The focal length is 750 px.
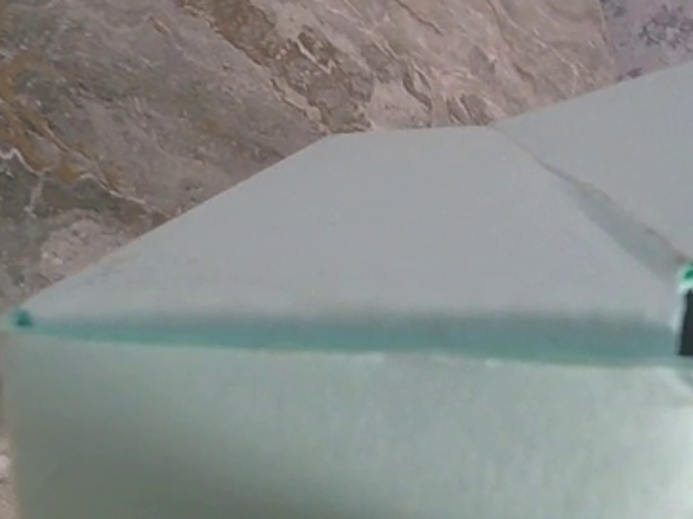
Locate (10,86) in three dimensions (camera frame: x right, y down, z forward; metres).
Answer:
(-0.097, -0.050, 0.215)

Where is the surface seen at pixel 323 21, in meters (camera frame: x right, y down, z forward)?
(-0.010, -0.107, 0.338)

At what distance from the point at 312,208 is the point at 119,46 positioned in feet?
0.646

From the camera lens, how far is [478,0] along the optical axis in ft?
1.525

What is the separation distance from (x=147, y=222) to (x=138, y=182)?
13 mm

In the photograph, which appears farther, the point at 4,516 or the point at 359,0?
the point at 359,0

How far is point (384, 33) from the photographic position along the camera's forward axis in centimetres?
37.4

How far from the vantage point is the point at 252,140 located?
0.946ft

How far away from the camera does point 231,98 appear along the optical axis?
283mm

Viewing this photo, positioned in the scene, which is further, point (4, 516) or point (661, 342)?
point (4, 516)

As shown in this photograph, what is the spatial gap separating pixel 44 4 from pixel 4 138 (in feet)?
0.158

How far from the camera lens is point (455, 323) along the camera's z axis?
49 millimetres

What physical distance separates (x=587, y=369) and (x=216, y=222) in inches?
1.57

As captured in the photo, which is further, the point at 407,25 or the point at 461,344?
the point at 407,25

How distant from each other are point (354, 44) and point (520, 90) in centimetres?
17.2

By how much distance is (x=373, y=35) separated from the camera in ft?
1.203

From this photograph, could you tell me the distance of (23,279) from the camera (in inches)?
8.15

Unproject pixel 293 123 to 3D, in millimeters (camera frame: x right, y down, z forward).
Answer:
(-22, -56, 307)

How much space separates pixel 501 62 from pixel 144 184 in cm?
29.7

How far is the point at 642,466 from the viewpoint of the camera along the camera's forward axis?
4.7cm

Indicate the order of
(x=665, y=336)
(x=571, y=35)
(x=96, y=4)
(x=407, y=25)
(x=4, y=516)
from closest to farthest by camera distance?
1. (x=665, y=336)
2. (x=4, y=516)
3. (x=96, y=4)
4. (x=407, y=25)
5. (x=571, y=35)

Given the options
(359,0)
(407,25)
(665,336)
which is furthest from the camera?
(407,25)

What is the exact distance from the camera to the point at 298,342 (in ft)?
0.161
